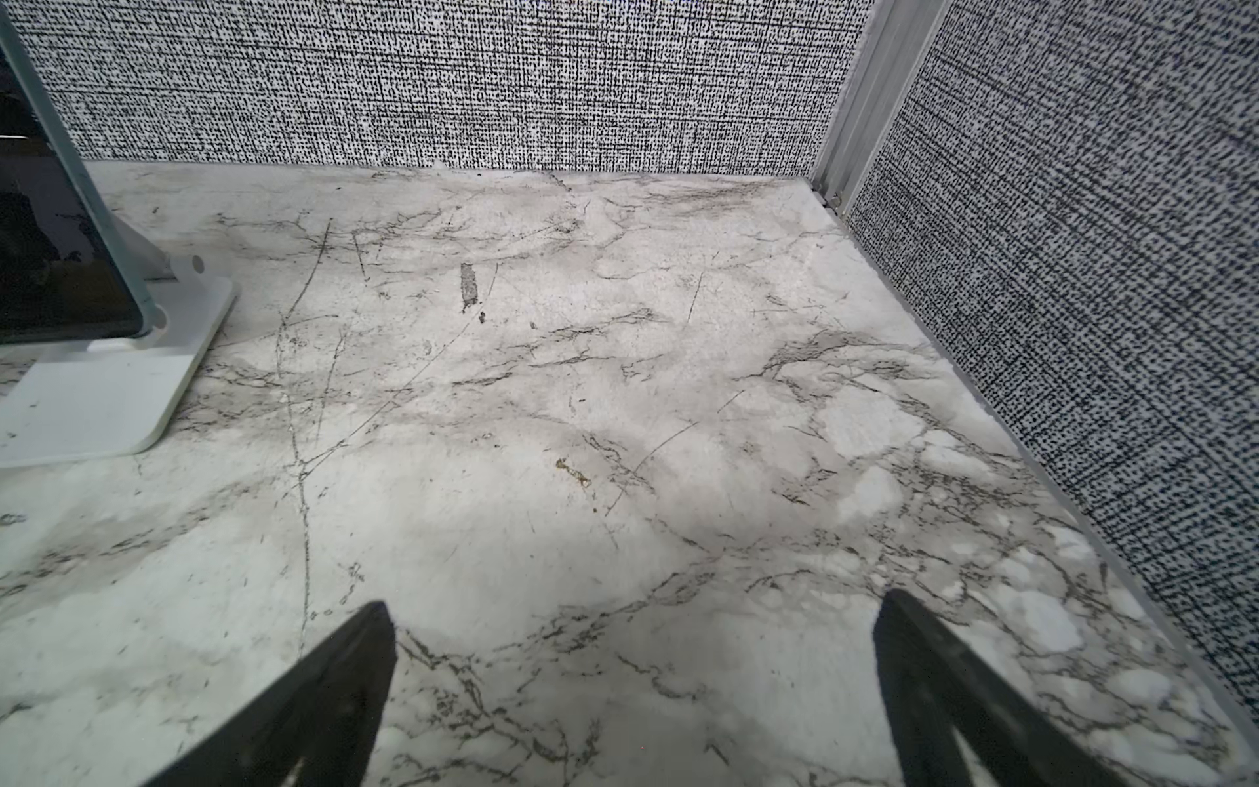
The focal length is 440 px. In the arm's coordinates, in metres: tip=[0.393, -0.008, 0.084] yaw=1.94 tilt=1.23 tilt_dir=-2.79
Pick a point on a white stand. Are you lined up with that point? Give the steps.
White stand: at (89, 405)
Going straight down, the gripper lands at: (591, 700)
Offset right in the picture ≈ -0.222 m
Offset up in the picture ≈ 0.097 m
Picture right, in the arm's axes = (cos(yaw), sin(yaw)) = (cos(1.94), sin(1.94)) = (-0.361, 0.933)
Picture up, in the arm's axes = (-sin(yaw), cos(yaw)) = (-0.933, -0.361)
Move = offset right · picture right + offset up · picture up = -0.222 · (-0.361, 0.933) + 0.097 · (-0.933, -0.361) = (-0.010, -0.242) m
Goal = tip + move = (0.393, -0.008) + (-0.010, -0.242) = (0.383, -0.250) m
Length of the move = √((-0.010)² + (-0.242)²) = 0.242 m
Lined up (within 0.02 m)? 0.242 ≥ 0.02, so no
